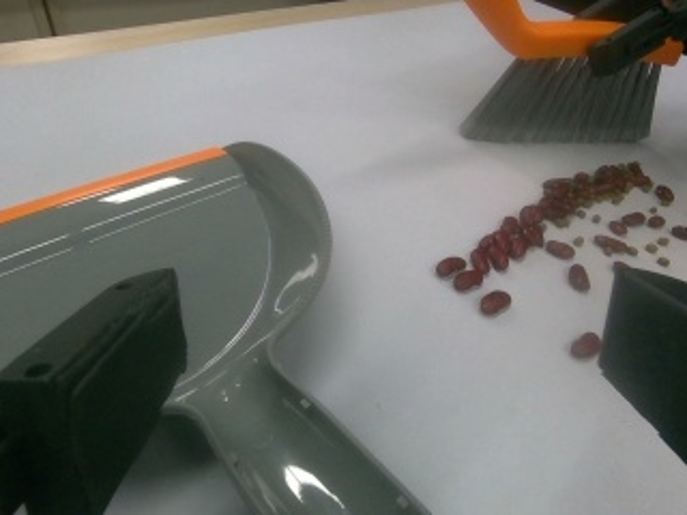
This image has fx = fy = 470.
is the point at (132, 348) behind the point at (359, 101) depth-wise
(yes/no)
No.

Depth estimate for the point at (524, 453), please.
6.2in.

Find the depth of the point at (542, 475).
6.0in.

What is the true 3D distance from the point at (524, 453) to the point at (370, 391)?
2.2in.

